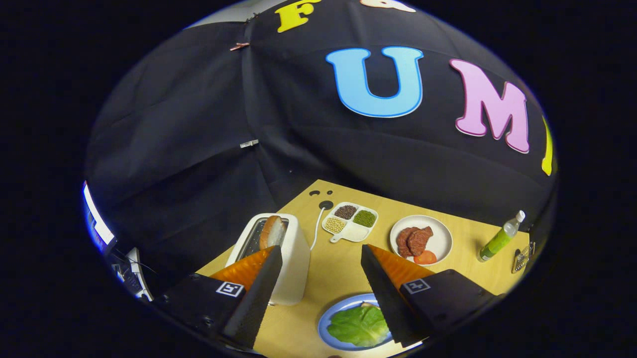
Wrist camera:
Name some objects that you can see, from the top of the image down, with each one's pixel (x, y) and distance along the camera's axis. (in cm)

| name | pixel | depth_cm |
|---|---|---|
| blue letter U | [353, 91] | 46.9 |
| bread slice | [273, 230] | 25.9 |
| white divided dish | [352, 231] | 46.0 |
| brown meat patty | [417, 240] | 37.2 |
| white round plate | [440, 243] | 36.4 |
| brown meat patty | [404, 251] | 36.9 |
| tomato slice | [427, 257] | 33.5 |
| white toaster | [288, 289] | 23.1 |

